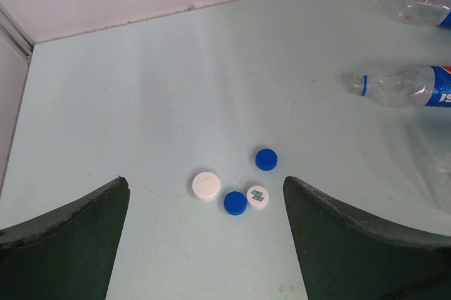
Does the blue cap at (234, 199) fall inside a 30 centimeters radius around the gripper's fingertips?
=> yes
in the photo, does the blue cap at (234, 199) have to go down or up to get to the bottle at (411, 85)?
=> up
In the image, to move the white cap at (207, 184) to the bottle at (411, 85), is the direction down or up?
=> up
gripper goes 9 centimeters forward, fingertips short of the bottle at (411, 85)?
=> yes
